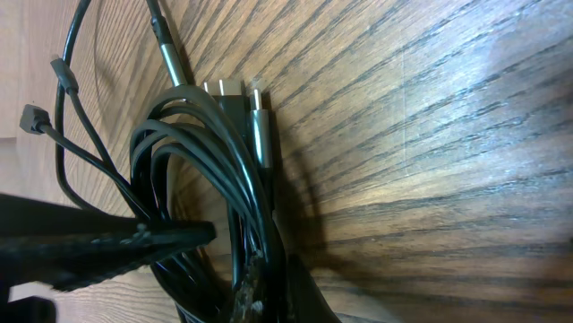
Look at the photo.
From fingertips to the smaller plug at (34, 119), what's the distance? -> Approximately 196mm.
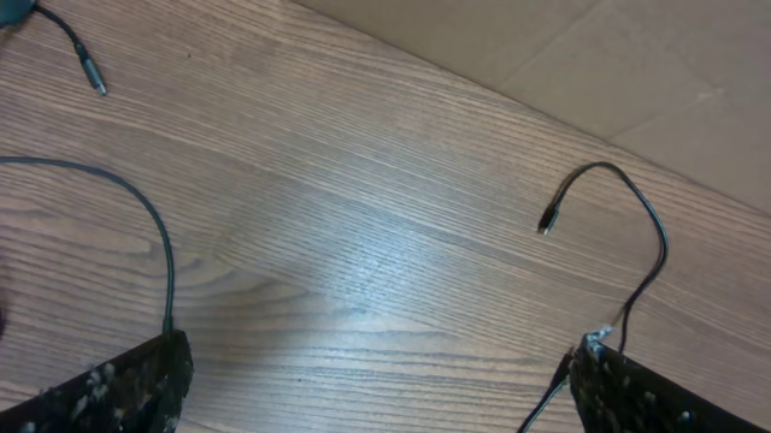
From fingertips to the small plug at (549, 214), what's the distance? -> Approximately 364mm.
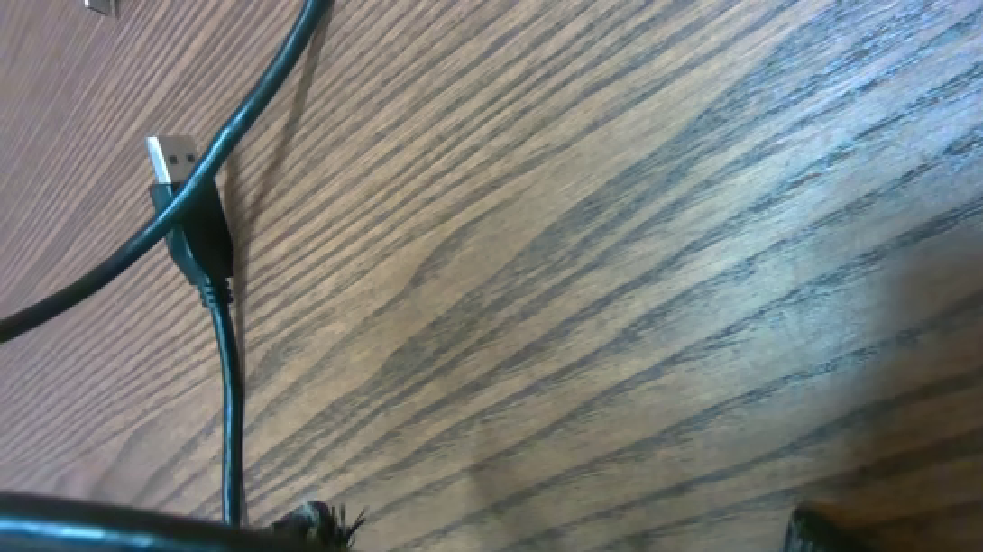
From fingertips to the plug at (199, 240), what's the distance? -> Approximately 144mm.
